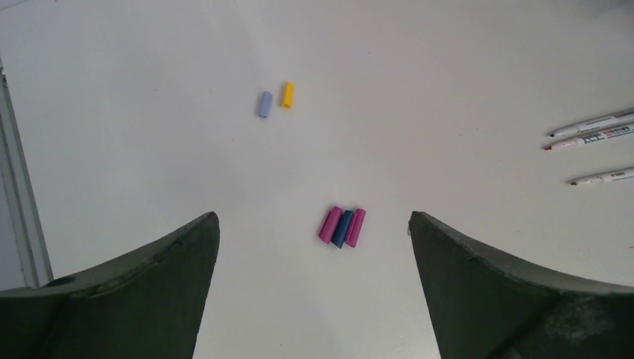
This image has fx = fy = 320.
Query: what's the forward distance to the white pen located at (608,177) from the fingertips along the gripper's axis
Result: 14.6cm.
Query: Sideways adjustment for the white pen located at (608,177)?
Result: 32.6cm to the right.
